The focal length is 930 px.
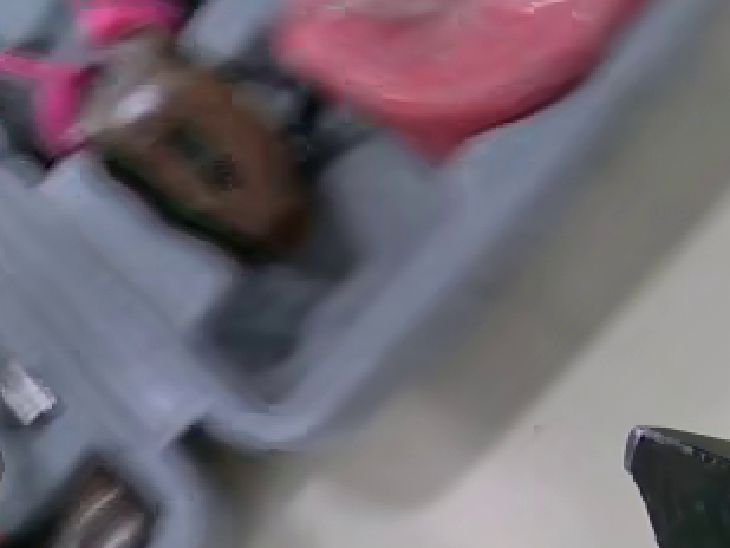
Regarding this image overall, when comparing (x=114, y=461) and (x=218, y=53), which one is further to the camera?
(x=218, y=53)

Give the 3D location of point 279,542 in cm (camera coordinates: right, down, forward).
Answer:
(-1.4, 4.5, 15.2)

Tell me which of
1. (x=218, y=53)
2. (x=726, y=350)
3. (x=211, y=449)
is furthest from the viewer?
(x=218, y=53)

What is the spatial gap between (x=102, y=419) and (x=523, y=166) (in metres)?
0.082

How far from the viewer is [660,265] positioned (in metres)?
0.144

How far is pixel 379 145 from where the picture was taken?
0.166 metres

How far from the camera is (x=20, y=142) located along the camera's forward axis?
19.7cm

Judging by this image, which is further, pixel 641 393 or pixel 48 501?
pixel 48 501

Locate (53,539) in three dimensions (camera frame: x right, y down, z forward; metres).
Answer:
(-0.055, 0.047, 0.154)

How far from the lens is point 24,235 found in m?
0.182

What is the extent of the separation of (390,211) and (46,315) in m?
0.069

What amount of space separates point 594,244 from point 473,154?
23mm

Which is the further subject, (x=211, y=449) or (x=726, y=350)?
(x=211, y=449)

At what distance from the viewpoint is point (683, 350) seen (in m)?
0.139

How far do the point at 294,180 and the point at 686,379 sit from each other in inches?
2.85

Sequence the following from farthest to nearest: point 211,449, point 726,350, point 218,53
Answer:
1. point 218,53
2. point 211,449
3. point 726,350

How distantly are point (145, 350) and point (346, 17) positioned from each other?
67 millimetres

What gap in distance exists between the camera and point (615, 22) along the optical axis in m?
0.144

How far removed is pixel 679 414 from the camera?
13.6 cm

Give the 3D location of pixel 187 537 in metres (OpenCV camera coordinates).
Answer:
(-0.029, 0.043, 0.144)

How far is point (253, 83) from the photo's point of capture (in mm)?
179

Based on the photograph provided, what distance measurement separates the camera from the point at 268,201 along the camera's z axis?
0.165 m

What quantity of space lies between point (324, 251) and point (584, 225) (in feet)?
0.140
